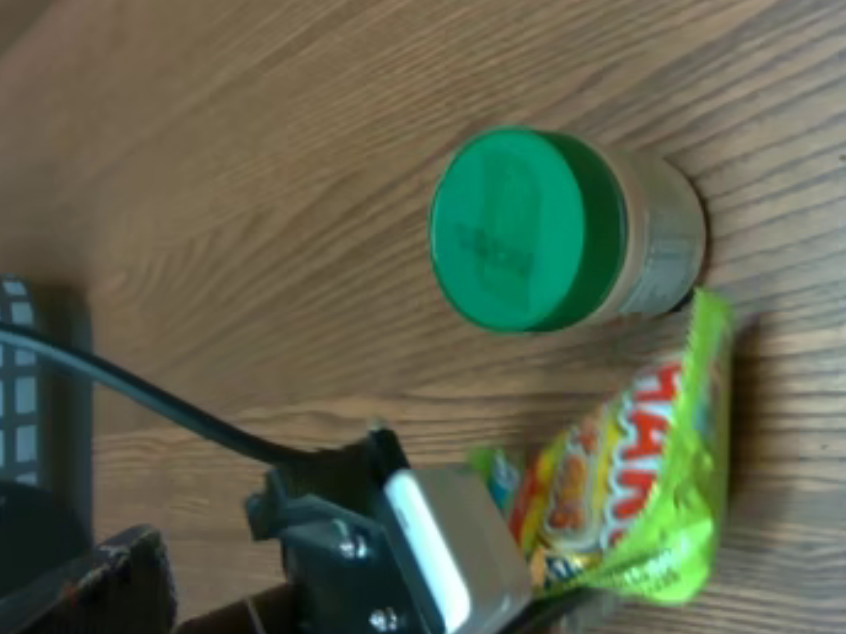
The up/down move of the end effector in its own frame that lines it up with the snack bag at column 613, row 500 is 10 centimeters down.
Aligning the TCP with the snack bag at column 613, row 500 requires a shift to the right.
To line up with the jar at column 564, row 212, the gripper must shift right.
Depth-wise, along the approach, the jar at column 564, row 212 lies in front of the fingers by 15 centimeters.
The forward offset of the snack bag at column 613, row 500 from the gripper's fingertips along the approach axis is 14 centimeters.
